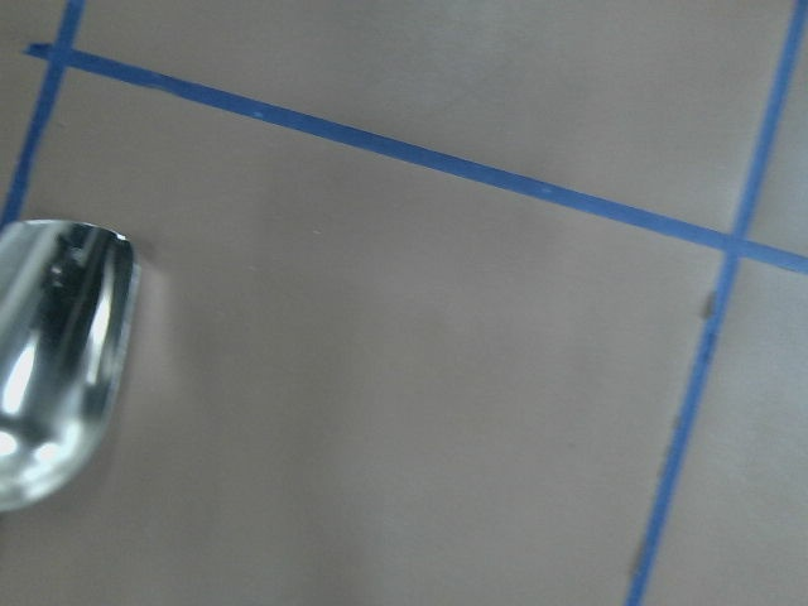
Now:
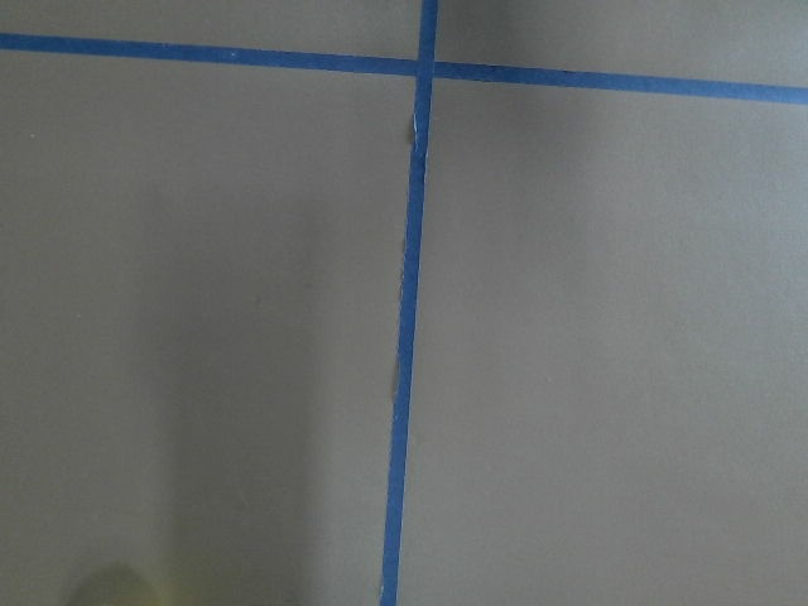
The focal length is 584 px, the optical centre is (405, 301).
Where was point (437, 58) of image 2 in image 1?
[748, 237]
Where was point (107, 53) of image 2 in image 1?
[414, 158]
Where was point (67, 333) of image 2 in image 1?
[311, 447]
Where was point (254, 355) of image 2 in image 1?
[501, 506]
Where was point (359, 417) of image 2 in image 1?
[594, 589]
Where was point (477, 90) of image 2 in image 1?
[781, 278]
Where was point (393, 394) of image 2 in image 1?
[632, 572]
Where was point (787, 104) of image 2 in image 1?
out of view
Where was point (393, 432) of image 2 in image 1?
out of view
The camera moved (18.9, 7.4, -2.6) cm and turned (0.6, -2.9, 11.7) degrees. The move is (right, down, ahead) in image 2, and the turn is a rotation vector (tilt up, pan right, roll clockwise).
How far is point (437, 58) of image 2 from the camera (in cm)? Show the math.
Same point in image 1: (748, 237)
Lens distortion: small
Corrected for the turn = (748, 237) rotated by (-0.6, 2.9, -11.7) degrees = (768, 168)
Shift in x = 768 - 437 = 331 px
Pixels from centre = 768 - 405 = 363 px
Depth = (focal length * move right - pixels from centre * move ahead) / shift = (584 * 18.9 - 363 * (-2.6)) / 331 = (11037.6 - (-943.8)) / 331 = 11981.4 / 331 = 36.2 cm
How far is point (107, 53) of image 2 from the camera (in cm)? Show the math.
Same point in image 1: (414, 158)
Lens distortion: small
Corrected for the turn = (414, 158) rotated by (-0.6, 2.9, -11.7) degrees = (415, 162)
Shift in x = 415 - 107 = 308 px
Pixels from centre = 415 - 405 = 10 px
Depth = (focal length * move right - pixels from centre * move ahead) / shift = (584 * 18.9 - 10 * (-2.6)) / 308 = (11037.6 - (-26)) / 308 = 11063.6 / 308 = 35.9 cm
